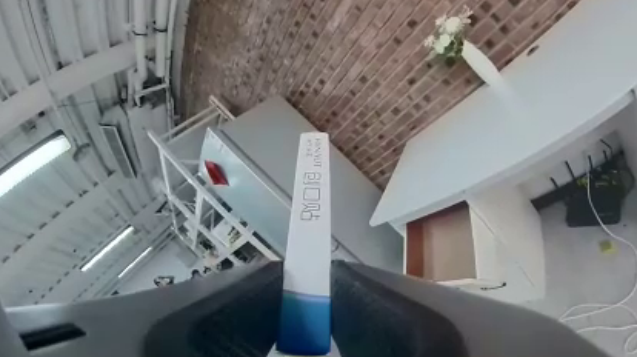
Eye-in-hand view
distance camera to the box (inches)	4.5
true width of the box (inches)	0.9
